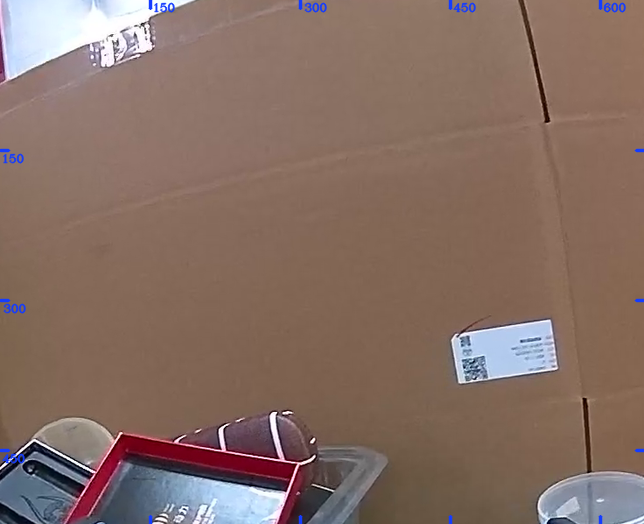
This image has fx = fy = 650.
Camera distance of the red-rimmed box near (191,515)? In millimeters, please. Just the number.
381
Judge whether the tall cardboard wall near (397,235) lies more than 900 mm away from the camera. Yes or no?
No.
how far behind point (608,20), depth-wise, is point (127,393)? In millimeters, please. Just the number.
145
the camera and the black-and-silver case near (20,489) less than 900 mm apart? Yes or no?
Yes.
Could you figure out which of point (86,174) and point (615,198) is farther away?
point (86,174)
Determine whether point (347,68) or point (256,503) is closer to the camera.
point (256,503)
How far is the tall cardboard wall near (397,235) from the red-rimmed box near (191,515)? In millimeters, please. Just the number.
256
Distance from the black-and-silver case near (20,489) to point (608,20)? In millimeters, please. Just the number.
568
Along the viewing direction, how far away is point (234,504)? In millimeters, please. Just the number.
384
